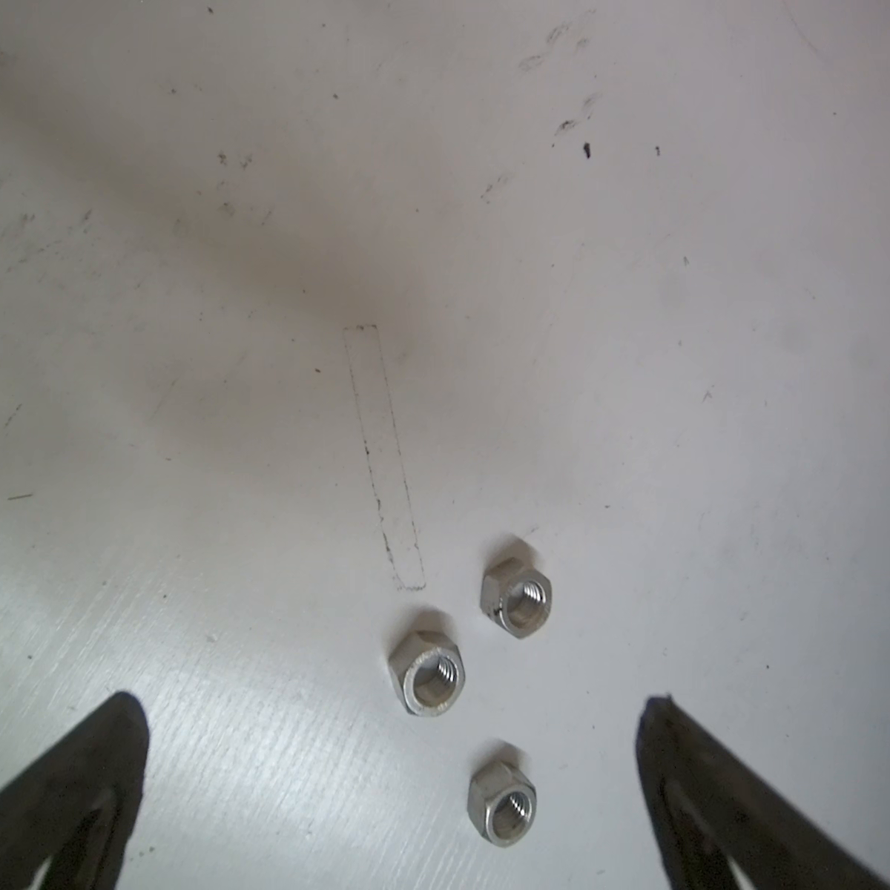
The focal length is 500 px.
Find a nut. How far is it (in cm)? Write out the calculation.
Pixel: (426, 665)
Endpoints: (396, 684), (460, 659)
Apparent size = √((460 - 396)² + (684 - 659)²) = 69 px
True size ≈ 2.5 cm
Distance = focal length · true size / apparent size = 500 · 2.5 / 69 = 18.1 cm
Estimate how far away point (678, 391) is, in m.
0.23
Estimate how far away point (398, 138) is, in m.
0.17
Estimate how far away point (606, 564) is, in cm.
21.6
